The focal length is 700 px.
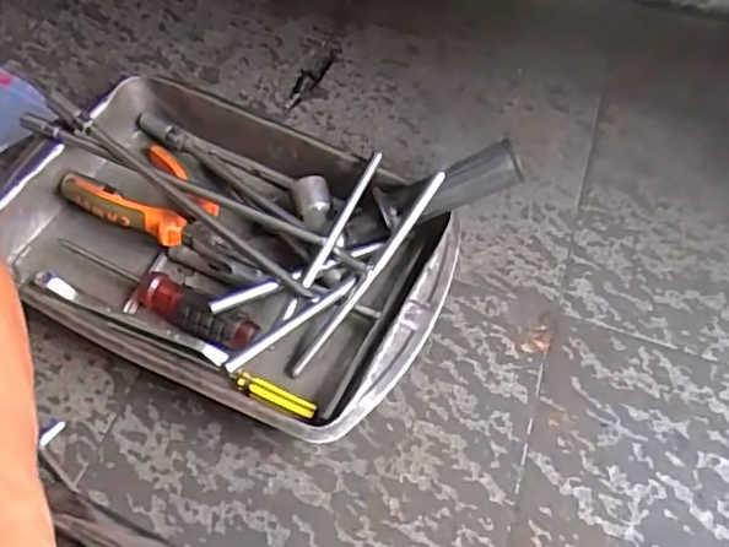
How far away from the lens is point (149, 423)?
0.53 metres

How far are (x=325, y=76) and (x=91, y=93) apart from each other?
0.777 feet

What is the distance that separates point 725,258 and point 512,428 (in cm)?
26.6

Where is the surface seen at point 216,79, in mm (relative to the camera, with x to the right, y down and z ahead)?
(-152, -200, 723)

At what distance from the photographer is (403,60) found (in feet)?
2.48

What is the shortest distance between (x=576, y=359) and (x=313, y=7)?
1.665ft

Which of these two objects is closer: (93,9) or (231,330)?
(231,330)

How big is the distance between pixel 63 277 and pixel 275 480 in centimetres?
24.6

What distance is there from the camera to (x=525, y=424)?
0.54 m

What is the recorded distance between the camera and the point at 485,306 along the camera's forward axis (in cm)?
59.4

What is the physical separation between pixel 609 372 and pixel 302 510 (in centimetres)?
26.7

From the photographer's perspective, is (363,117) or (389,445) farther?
(363,117)

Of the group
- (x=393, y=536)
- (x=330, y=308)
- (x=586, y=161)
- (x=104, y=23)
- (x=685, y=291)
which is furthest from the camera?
(x=104, y=23)

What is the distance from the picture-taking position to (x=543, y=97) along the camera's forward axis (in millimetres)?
729

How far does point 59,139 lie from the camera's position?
1.981 feet

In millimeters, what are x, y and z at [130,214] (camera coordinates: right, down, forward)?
(-191, -49, 574)

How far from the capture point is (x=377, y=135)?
69.5 centimetres

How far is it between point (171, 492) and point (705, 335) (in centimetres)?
44.3

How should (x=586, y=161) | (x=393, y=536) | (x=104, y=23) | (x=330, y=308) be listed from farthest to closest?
1. (x=104, y=23)
2. (x=586, y=161)
3. (x=330, y=308)
4. (x=393, y=536)

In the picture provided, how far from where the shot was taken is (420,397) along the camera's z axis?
21.53 inches

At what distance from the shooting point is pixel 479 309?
59.1cm

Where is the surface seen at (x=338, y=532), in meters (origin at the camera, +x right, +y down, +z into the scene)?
(-0.018, 0.181, 0.490)

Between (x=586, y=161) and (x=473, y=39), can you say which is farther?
(x=473, y=39)
